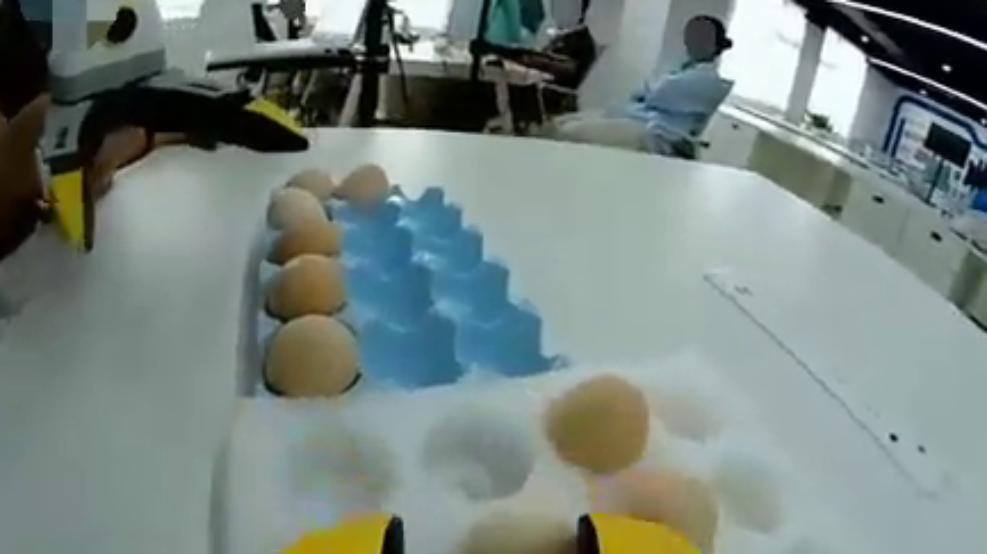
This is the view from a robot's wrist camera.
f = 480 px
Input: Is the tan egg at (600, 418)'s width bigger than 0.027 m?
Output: Yes.
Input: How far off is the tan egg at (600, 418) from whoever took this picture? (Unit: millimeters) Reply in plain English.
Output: From the lens, the tan egg at (600, 418) is about 175 mm away.
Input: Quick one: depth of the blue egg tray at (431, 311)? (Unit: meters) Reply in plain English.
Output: The camera sees the blue egg tray at (431, 311) at a depth of 0.241 m.
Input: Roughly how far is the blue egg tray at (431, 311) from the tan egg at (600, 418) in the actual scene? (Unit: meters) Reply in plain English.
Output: The real-world distance between the blue egg tray at (431, 311) and the tan egg at (600, 418) is approximately 0.105 m.
